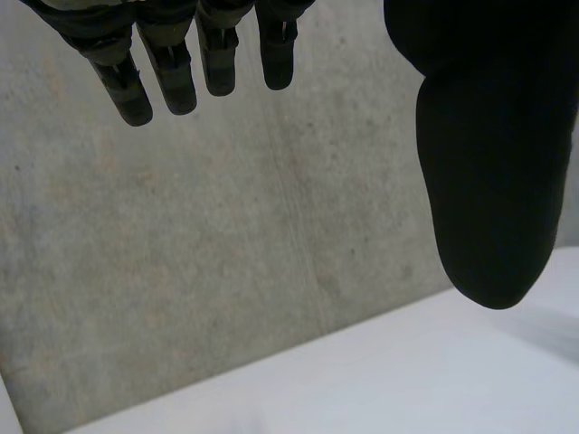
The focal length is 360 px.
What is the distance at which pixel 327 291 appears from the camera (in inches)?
28.81

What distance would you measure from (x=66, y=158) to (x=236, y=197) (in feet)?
0.977

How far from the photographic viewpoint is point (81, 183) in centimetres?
61.3

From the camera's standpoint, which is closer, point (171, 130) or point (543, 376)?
point (543, 376)

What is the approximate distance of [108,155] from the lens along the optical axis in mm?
619

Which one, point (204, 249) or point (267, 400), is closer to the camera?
point (267, 400)

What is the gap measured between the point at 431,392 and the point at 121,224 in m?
0.566

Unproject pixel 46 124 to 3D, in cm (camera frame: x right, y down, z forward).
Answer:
(-41.2, -16.2, 59.4)

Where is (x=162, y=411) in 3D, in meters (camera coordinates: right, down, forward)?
(-0.221, 0.333, 0.610)

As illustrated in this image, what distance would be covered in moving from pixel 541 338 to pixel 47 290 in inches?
31.92

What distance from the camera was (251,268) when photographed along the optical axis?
0.692 meters

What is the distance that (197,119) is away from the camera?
650 millimetres

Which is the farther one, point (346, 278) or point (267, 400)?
point (346, 278)

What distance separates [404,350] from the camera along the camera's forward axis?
60.4cm

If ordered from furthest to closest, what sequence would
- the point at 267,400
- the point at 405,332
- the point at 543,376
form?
the point at 405,332
the point at 267,400
the point at 543,376

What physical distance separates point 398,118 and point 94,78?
581mm

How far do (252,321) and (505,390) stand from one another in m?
0.428

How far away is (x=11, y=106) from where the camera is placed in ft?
1.905

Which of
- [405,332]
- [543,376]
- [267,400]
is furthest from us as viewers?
[405,332]

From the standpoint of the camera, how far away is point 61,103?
597mm

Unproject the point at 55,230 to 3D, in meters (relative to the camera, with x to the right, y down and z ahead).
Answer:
(-0.405, 0.017, 0.608)

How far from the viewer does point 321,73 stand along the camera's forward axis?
0.699 metres

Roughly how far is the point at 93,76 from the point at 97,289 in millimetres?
372
